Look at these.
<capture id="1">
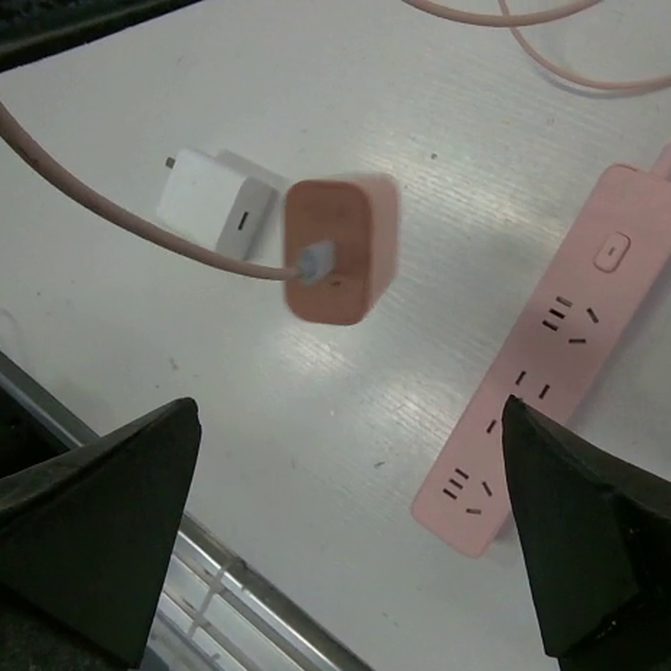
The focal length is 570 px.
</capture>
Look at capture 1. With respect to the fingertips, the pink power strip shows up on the right side of the frame.
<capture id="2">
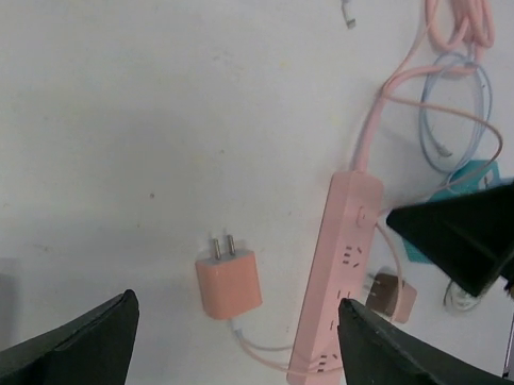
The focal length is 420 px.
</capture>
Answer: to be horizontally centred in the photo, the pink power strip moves left.
